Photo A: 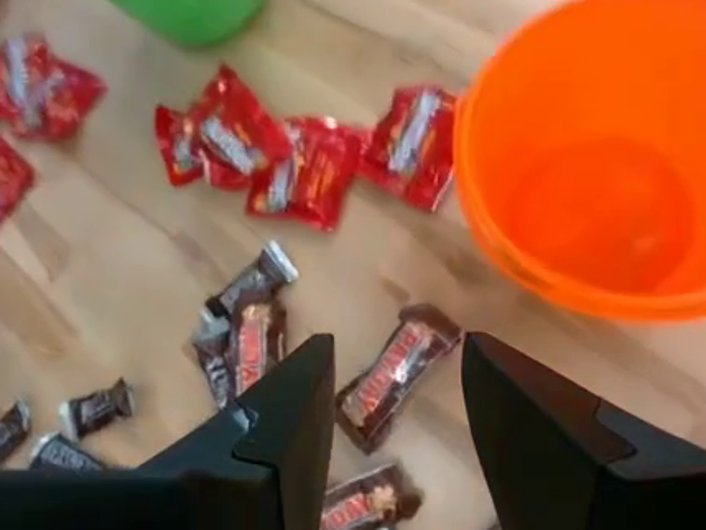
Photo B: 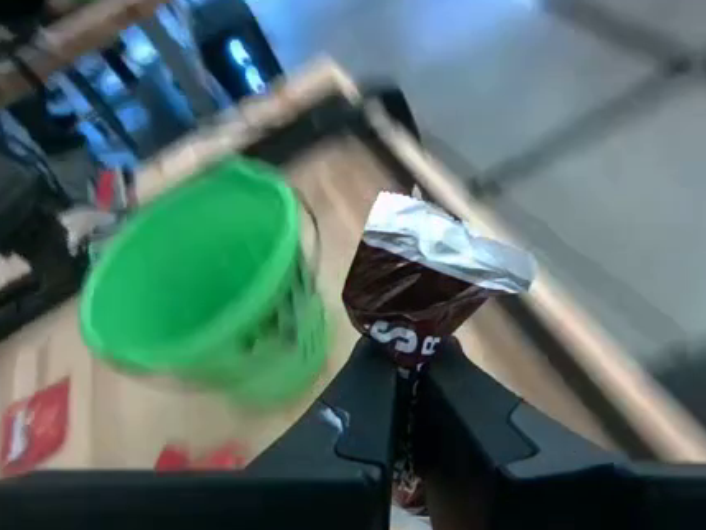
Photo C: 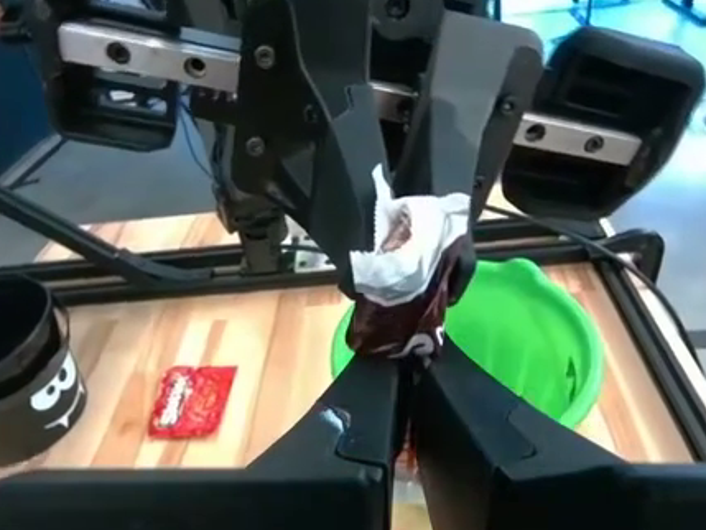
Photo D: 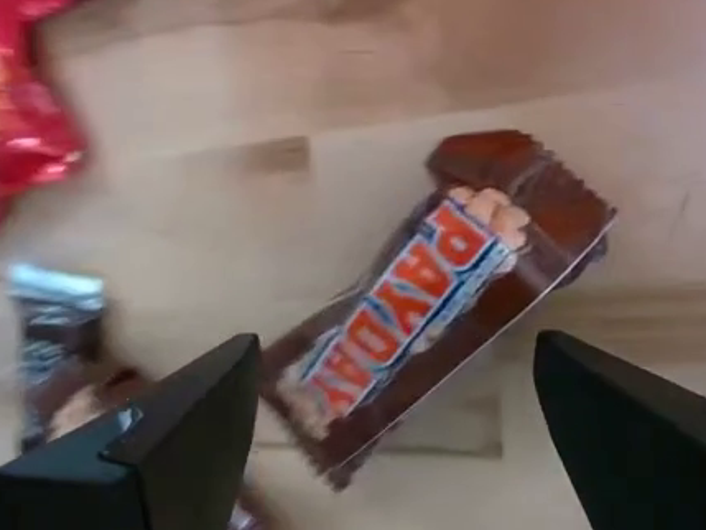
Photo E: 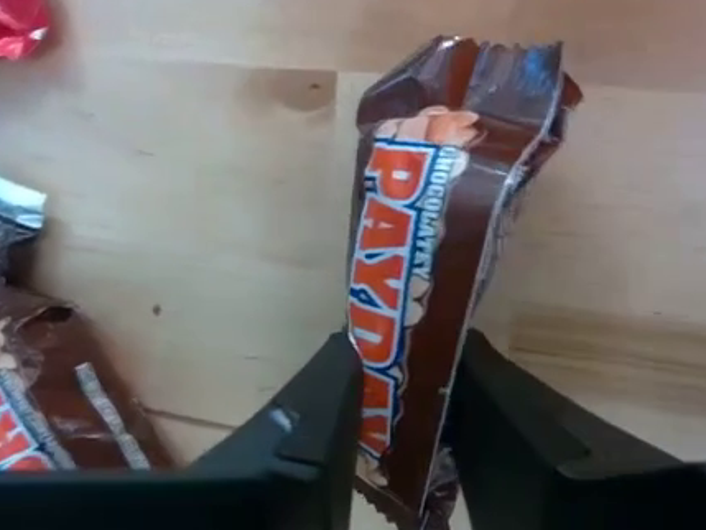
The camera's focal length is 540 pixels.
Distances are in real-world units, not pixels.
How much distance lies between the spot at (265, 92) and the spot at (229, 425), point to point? 7.9 cm
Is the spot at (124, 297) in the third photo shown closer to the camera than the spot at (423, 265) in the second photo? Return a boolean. false
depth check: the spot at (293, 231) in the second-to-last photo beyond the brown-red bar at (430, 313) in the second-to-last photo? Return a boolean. true
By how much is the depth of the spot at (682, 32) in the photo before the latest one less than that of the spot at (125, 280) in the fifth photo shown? 2.4 cm
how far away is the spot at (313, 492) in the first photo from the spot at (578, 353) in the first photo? 26.9 cm
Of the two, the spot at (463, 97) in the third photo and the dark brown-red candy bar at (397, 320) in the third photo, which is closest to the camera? the dark brown-red candy bar at (397, 320) in the third photo
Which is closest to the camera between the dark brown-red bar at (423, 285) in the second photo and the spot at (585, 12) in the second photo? the dark brown-red bar at (423, 285) in the second photo
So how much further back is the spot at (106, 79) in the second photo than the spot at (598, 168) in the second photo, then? 111.3 cm
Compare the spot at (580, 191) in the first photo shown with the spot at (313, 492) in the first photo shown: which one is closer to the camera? the spot at (313, 492) in the first photo shown
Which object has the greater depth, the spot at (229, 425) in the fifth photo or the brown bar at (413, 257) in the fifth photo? the spot at (229, 425) in the fifth photo
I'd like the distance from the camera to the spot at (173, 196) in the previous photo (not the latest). 15.4 cm
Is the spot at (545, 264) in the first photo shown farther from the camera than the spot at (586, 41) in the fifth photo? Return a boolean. true
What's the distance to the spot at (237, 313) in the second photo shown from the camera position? 30.6 cm
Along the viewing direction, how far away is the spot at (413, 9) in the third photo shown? 14.6 cm
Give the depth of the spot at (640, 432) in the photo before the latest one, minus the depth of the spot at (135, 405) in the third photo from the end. -43.8 cm
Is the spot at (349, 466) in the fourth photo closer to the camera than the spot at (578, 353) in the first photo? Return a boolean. true
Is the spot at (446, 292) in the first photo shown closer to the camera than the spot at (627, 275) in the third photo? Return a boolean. true
